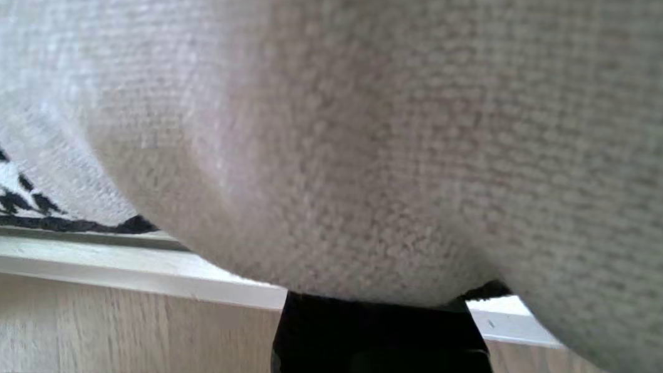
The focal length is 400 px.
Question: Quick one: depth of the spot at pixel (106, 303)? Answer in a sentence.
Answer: The camera's distance to the spot at pixel (106, 303) comes out to 33.0 cm.

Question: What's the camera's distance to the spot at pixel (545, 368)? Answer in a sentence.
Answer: Looking through the camera, the spot at pixel (545, 368) is about 21.2 cm away.

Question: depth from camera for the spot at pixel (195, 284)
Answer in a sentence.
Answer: The estimated depth of the spot at pixel (195, 284) from the camera is 22.4 cm.

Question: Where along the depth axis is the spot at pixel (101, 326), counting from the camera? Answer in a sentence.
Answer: The spot at pixel (101, 326) lies at roughly 33.4 cm from the camera.

